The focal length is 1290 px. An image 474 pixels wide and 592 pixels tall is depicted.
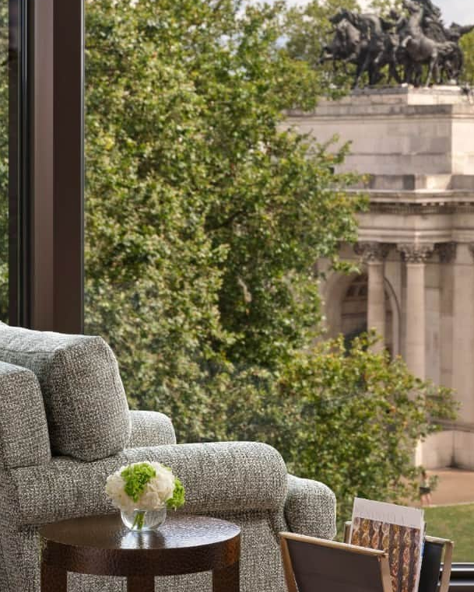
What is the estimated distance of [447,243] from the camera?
454 centimetres

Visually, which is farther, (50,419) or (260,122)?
(260,122)

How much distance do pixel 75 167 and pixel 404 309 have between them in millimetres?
1264

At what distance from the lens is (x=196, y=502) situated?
11.1 feet

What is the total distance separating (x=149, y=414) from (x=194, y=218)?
86 cm

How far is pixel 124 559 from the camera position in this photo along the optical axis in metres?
2.92

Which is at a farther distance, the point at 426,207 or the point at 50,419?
the point at 426,207

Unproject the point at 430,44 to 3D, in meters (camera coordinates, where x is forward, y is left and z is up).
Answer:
(4.51, -0.68, 0.89)

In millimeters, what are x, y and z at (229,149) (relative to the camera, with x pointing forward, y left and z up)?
(4686, 26, 533)

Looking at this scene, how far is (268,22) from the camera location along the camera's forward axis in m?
4.62

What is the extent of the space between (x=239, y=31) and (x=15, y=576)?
87.5 inches

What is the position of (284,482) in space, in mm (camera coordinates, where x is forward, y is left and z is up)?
(3484, -128, -500)

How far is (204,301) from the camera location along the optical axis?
15.4 ft

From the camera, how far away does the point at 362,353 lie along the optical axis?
183 inches

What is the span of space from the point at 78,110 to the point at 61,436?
4.92 feet

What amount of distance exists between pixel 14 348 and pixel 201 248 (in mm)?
1263

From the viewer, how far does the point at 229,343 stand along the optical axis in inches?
185

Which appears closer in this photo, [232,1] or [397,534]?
[397,534]

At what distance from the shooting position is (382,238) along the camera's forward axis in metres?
4.61

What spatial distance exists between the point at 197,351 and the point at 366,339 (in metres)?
0.61

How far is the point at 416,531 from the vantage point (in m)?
3.35
